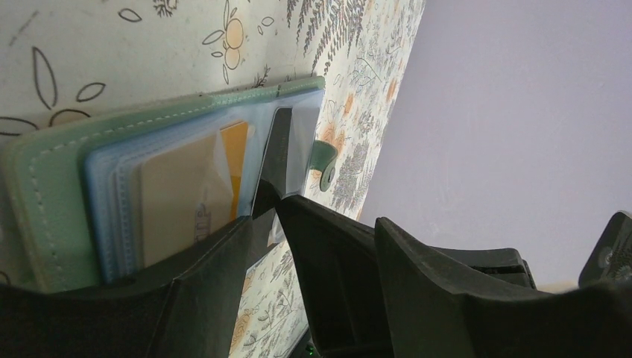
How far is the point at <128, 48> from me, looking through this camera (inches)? It's roughly 2.9 in from the lens.
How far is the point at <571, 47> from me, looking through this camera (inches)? It's roughly 21.7 in from the lens.
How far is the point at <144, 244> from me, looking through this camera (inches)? It's roughly 3.4 in from the lens.
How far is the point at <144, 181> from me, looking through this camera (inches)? It's roughly 3.1 in from the lens.
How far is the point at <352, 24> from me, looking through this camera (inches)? It's roughly 8.7 in from the lens.
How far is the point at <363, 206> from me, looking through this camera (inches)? It's roughly 26.5 in from the lens.
